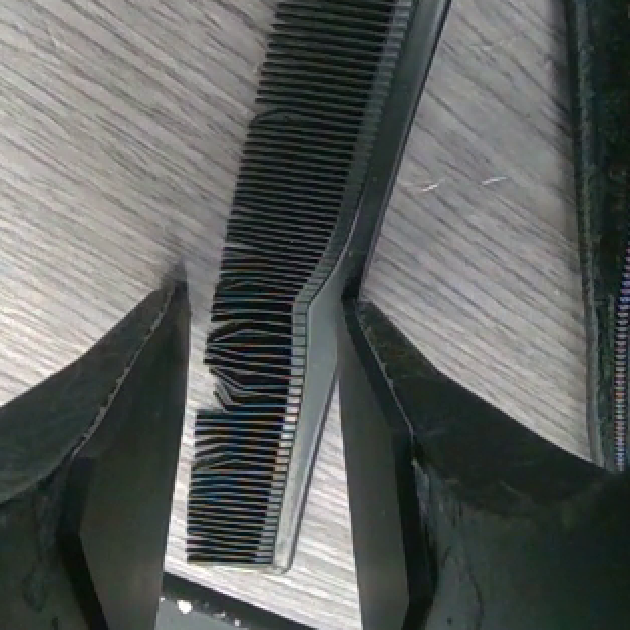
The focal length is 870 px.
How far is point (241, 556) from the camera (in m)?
0.19
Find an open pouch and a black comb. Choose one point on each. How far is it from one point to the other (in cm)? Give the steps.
Open pouch: at (628, 35), depth ≈ 11.2 cm
Black comb: at (364, 55), depth ≈ 12.0 cm
Difference in the image plane ≈ 3.3 cm
Depth difference = 12.0 − 11.2 = 0.8 cm
Distance = √(difference in the image plane² + depth difference²) = √(3.3² + 0.8²) = 3.4 cm
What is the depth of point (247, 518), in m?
0.18
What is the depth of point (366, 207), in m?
0.14
